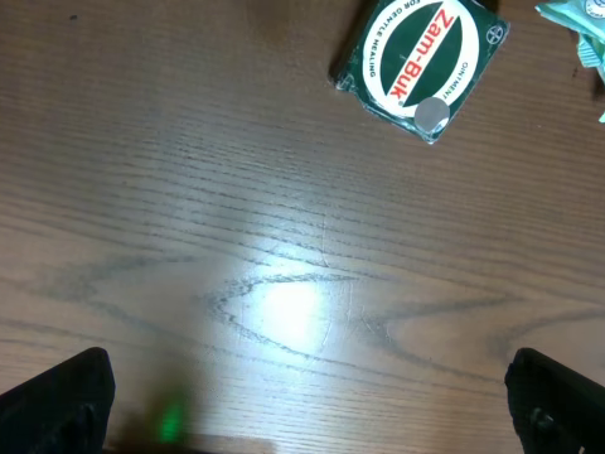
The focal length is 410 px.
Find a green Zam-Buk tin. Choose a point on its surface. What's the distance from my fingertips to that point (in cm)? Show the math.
Where the fingertips would meet: at (303, 372), depth ≈ 9.5 cm
Green Zam-Buk tin: at (427, 42), depth ≈ 18.7 cm
Forward = object depth - fingertip depth = 18.7 - 9.5 = 9.2 cm
Right of the fingertips ≈ 5.6 cm
Down from the fingertips ≈ -11.9 cm
Distance = √(forward² + right² + down²) = √(9.2² + 5.6² + (-11.9)²) = 16.1 cm
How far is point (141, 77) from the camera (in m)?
0.21
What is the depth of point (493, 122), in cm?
23.0
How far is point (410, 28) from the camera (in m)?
0.18
